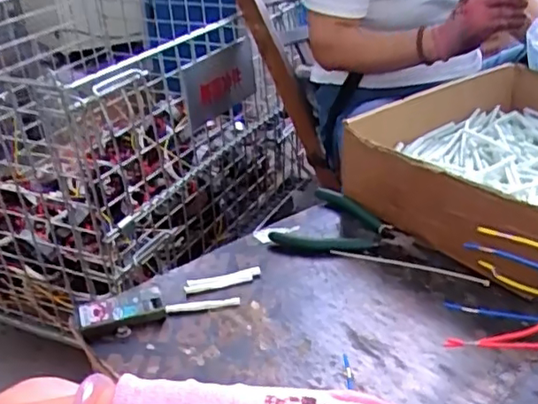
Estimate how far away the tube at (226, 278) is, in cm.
53.7
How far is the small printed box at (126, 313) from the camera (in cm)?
49.5
